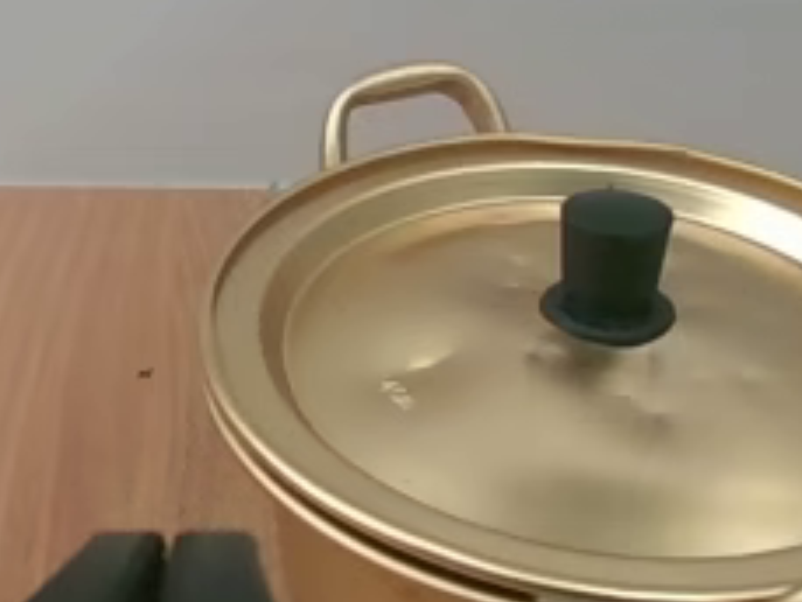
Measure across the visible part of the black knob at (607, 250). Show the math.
True size ≈ 3.3 cm
Edges: (607, 187), (607, 348)
Apparent size = 348 − 187 = 161 px
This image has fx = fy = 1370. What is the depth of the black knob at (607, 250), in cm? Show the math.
Distance from the camera = focal length × true size ÷ apparent size = 1370 × 3.3 ÷ 161 = 28.1 cm
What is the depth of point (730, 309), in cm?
29.1
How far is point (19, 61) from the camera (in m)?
0.47
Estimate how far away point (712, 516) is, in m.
0.24
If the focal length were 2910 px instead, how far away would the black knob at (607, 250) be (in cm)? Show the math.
Distance from the camera = focal length × true size ÷ apparent size = 2910 × 3.3 ÷ 161 = 59.6 cm
